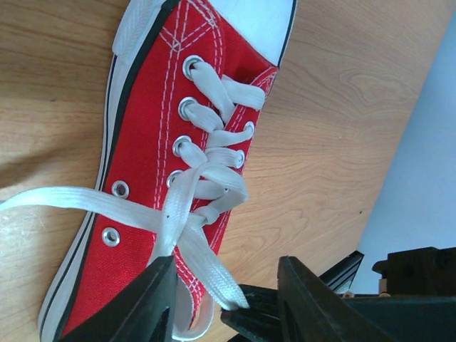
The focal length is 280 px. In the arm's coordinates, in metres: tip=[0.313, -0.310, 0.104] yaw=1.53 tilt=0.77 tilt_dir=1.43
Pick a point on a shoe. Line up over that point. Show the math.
Shoe: at (195, 64)
Going straight down, the gripper lands at: (217, 264)
Error right in the image ≈ 0.027 m (as if seen from straight overhead; perspective puts the point's pixel left of the landing spot)
Error up in the image ≈ 0.060 m
Image right, in the arm's axes = (cos(yaw), sin(yaw)) = (cos(1.53), sin(1.53)) = (0.041, 0.999)
Image up, in the arm's axes = (-sin(yaw), cos(yaw)) = (-0.999, 0.041)
Move = error right × image right + error up × image up = 0.027 × (0.041, 0.999) + 0.060 × (-0.999, 0.041) = (-0.059, 0.029) m
New position = tip + move = (0.313, -0.310) + (-0.059, 0.029) = (0.254, -0.281) m
Length of the move = √((-0.059)² + 0.029²) = 0.066 m
Already lined up (within 0.02 m)? 0.066 ≥ 0.02, so no
